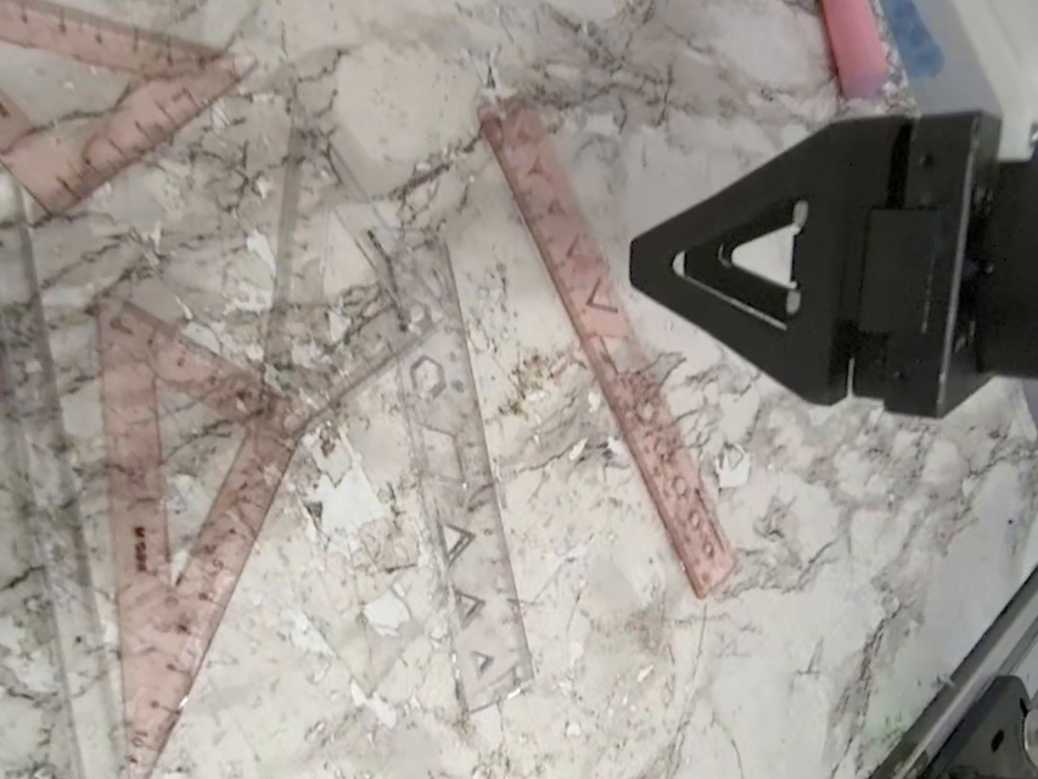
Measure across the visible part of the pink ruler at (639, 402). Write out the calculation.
True span ≈ 20.9 cm
Opposite edges: (503, 104), (722, 582)
Span in pixels = √((722 − 503)² + (582 − 104)²) = 526 px
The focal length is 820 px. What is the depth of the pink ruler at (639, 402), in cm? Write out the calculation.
Depth = focal length × true span / span in pixels = 820 × 20.9 / 526 = 32.6 cm
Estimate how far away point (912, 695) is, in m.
0.414
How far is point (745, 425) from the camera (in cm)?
38.1
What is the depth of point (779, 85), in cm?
44.3
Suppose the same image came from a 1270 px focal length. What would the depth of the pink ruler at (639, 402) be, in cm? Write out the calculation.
Depth = focal length × true span / span in pixels = 1270 × 20.9 / 526 = 50.5 cm
